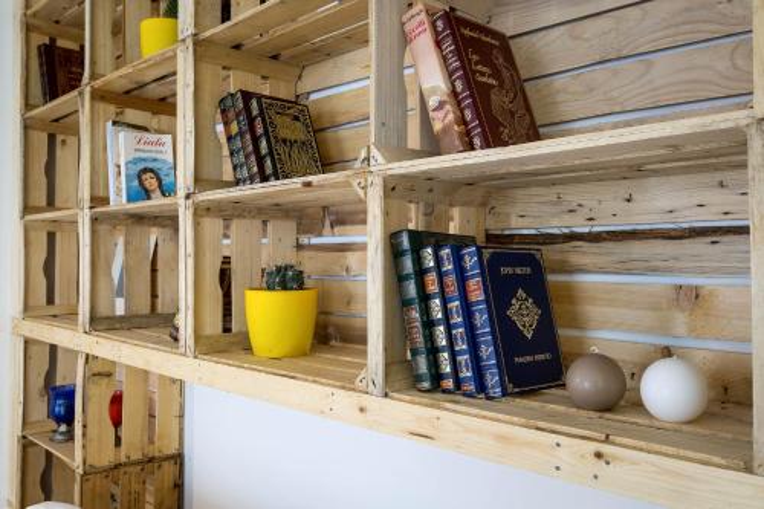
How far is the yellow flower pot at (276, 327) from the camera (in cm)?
173.4
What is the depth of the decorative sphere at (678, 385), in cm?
105.8
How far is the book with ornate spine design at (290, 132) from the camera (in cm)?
180.9
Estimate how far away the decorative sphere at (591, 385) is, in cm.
113.3
